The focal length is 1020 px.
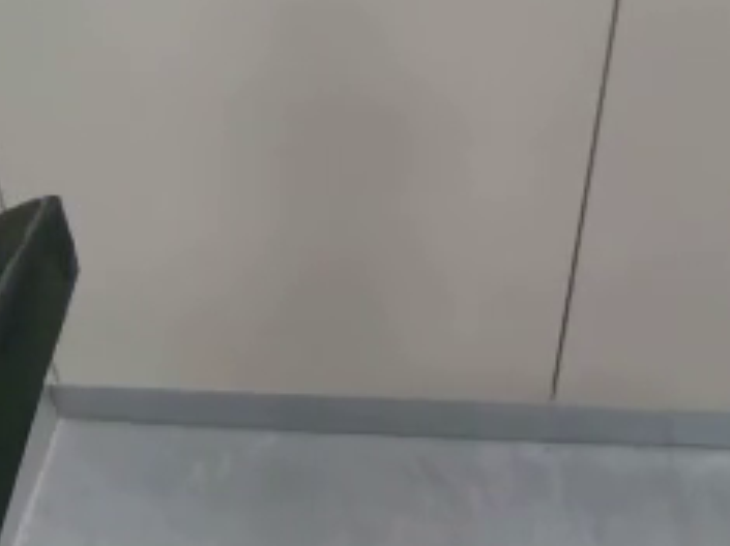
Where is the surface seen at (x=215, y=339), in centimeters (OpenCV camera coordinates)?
(-10.9, 4.9, 73.9)

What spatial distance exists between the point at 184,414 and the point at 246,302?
208 mm

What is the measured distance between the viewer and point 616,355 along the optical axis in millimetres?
731

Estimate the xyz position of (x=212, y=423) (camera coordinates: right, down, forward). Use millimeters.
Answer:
(-134, 132, 884)

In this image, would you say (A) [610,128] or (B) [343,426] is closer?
(A) [610,128]

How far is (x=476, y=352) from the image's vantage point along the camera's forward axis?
73.5 centimetres

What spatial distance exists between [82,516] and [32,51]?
1.326 ft

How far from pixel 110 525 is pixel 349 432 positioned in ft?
0.698

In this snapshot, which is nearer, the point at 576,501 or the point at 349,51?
the point at 349,51

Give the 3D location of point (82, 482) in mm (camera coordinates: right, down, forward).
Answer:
(-237, 176, 845)

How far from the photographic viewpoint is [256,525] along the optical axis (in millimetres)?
817

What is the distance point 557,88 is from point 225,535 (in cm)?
45.1

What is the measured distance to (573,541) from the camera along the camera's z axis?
2.630 ft

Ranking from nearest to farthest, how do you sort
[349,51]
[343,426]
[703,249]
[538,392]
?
1. [349,51]
2. [703,249]
3. [538,392]
4. [343,426]

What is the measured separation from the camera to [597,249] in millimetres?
665

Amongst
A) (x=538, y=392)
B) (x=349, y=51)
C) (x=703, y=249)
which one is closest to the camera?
(x=349, y=51)

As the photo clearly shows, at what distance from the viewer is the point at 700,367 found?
0.736 metres

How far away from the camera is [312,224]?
0.663 metres

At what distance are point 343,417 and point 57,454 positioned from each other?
0.247m

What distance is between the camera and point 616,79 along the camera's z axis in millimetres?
578

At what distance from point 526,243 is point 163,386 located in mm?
302

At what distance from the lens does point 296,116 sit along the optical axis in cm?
60.6

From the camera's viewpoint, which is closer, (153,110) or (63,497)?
(153,110)
